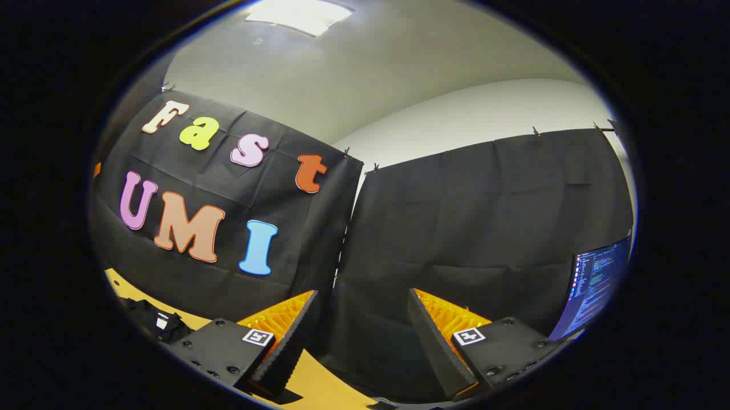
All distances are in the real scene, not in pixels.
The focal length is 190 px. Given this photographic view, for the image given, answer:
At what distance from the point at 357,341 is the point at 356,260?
532 millimetres

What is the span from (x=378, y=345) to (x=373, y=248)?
0.58 metres

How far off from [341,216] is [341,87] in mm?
1388

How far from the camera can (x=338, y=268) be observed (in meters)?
1.15

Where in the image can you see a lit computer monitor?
[593,285]

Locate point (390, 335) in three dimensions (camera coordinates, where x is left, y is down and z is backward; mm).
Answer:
(-143, 570, -690)

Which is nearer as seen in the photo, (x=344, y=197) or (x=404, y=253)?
(x=404, y=253)

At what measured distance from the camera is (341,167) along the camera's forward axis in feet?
3.91

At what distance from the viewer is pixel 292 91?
1317 mm

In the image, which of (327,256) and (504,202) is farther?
(327,256)

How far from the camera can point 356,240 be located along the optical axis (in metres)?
1.11

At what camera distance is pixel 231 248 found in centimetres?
74.3

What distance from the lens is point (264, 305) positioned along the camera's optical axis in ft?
2.54

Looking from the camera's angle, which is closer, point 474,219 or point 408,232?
point 474,219

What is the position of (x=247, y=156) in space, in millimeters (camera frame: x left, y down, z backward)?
(600, -405, -831)

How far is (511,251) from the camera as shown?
462 mm

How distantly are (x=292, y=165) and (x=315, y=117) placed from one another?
3.877ft

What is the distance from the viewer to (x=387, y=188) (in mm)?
1071
